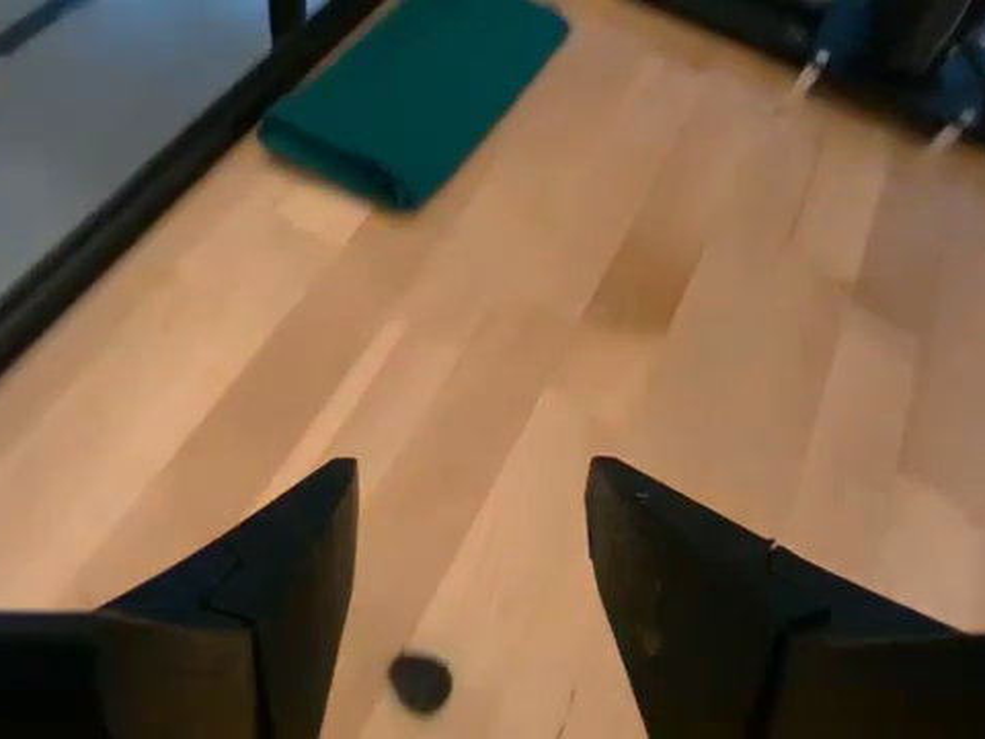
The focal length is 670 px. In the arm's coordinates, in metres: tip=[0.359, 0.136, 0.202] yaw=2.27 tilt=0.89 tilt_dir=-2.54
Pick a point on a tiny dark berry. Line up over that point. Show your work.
Tiny dark berry: at (419, 680)
Going straight down, the gripper lands at: (384, 664)
Gap right in the image ≈ 0.014 m
Gap up in the image ≈ -0.007 m
Image right, in the arm's axes = (cos(yaw), sin(yaw)) = (cos(2.27), sin(2.27)) = (-0.644, 0.765)
Image up, in the arm's axes = (-sin(yaw), cos(yaw)) = (-0.765, -0.644)
Move = gap right × image right + gap up × image up = 0.014 × (-0.644, 0.765) + (-0.007) × (-0.765, -0.644) = (-0.004, 0.015) m
Target = tip + move = (0.359, 0.136) + (-0.004, 0.015) = (0.355, 0.151) m
Length of the move = √((-0.004)² + 0.015²) = 0.016 m
Lined up already (within 0.02 m)? 0.016 < 0.02, so yes
